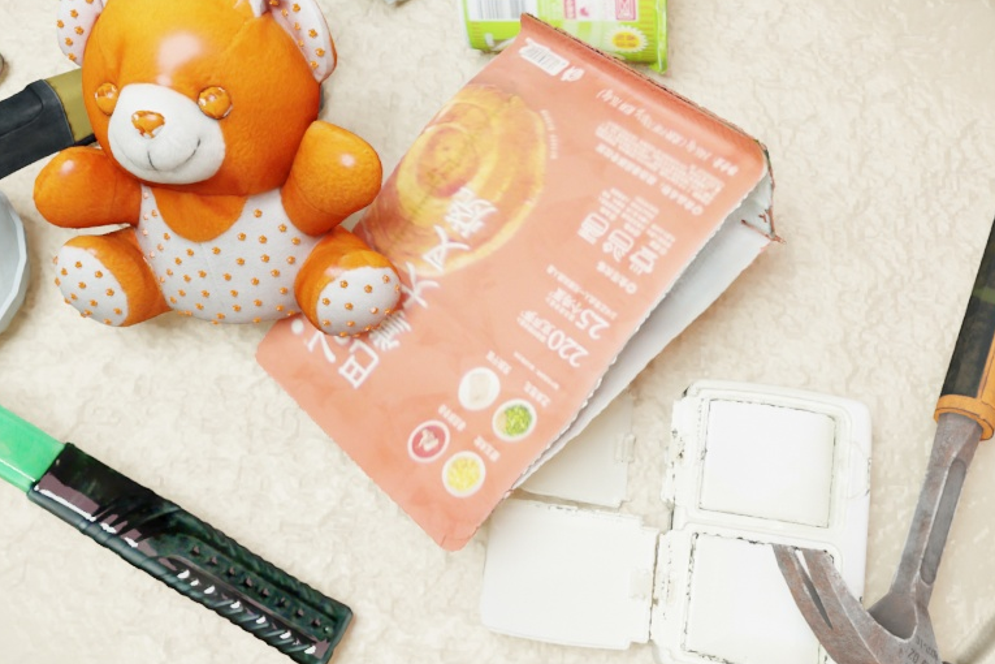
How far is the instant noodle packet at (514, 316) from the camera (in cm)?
56.6
